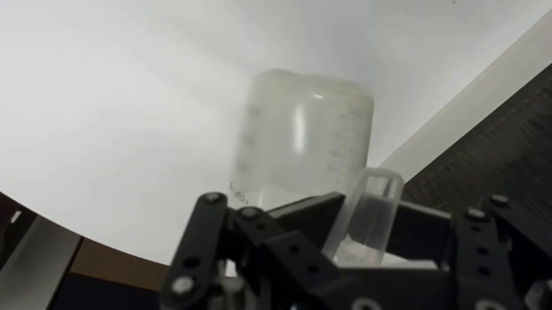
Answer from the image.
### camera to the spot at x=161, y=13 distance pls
Around 0.268 m

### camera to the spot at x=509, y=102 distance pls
Around 0.280 m

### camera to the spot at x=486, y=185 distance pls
Around 0.271 m

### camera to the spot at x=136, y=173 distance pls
Around 0.377 m

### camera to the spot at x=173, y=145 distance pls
Around 0.354 m

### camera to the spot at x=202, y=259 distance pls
Around 0.094 m

